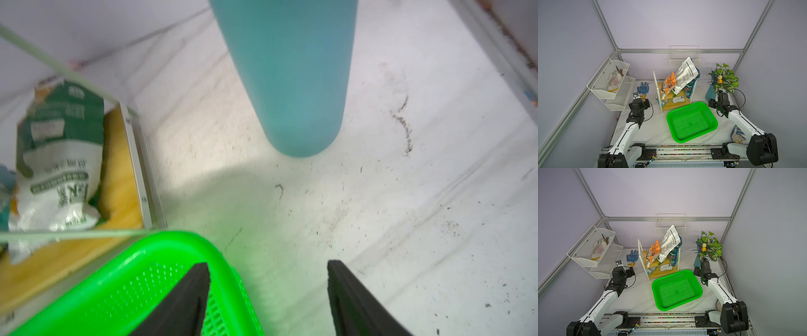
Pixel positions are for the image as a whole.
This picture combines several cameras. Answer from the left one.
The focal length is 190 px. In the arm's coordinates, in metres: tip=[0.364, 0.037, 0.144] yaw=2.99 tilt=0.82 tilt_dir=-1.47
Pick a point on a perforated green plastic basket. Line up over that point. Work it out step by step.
Perforated green plastic basket: pixel (162, 249)
Going straight down, the gripper lands at: (295, 249)
Error right in the image ≈ -0.099 m
Error up in the image ≈ 0.004 m
Image right, in the arm's axes = (cos(yaw), sin(yaw)) = (cos(2.99), sin(2.99)) = (-0.989, 0.151)
Image up, in the arm's axes = (-sin(yaw), cos(yaw)) = (-0.151, -0.989)
Move = error right × image right + error up × image up = -0.099 × (-0.989, 0.151) + 0.004 × (-0.151, -0.989) = (0.097, -0.019) m
Goal = tip + move = (0.364, 0.037) + (0.097, -0.019) = (0.461, 0.018) m
Distance to move = √(0.097² + (-0.019)²) = 0.099 m
Lined up before moving (within 0.02 m)? 0.099 ≥ 0.02, so no
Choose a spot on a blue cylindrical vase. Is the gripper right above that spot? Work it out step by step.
Blue cylindrical vase: pixel (291, 73)
Going straight down, the gripper lands at: (295, 249)
Error right in the image ≈ 0.017 m, after correcting for the viewing angle (in raw pixels, the point is left of the landing spot)
Error up in the image ≈ 0.102 m
Image right, in the arm's axes = (cos(yaw), sin(yaw)) = (cos(2.99), sin(2.99)) = (-0.989, 0.151)
Image up, in the arm's axes = (-sin(yaw), cos(yaw)) = (-0.151, -0.989)
Move = error right × image right + error up × image up = 0.017 × (-0.989, 0.151) + 0.102 × (-0.151, -0.989) = (-0.032, -0.098) m
Goal = tip + move = (0.364, 0.037) + (-0.032, -0.098) = (0.332, -0.061) m
Distance to move = √((-0.032)² + (-0.098)²) = 0.103 m
Lined up (within 0.02 m)? 0.103 ≥ 0.02, so no
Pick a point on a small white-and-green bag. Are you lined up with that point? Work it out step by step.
Small white-and-green bag: pixel (57, 174)
Going straight down, the gripper lands at: (295, 249)
Error right in the image ≈ -0.280 m
Error up in the image ≈ 0.078 m
Image right, in the arm's axes = (cos(yaw), sin(yaw)) = (cos(2.99), sin(2.99)) = (-0.989, 0.151)
Image up, in the arm's axes = (-sin(yaw), cos(yaw)) = (-0.151, -0.989)
Move = error right × image right + error up × image up = -0.280 × (-0.989, 0.151) + 0.078 × (-0.151, -0.989) = (0.265, -0.119) m
Goal = tip + move = (0.364, 0.037) + (0.265, -0.119) = (0.629, -0.082) m
Distance to move = √(0.265² + (-0.119)²) = 0.290 m
Lined up (within 0.02 m)? 0.290 ≥ 0.02, so no
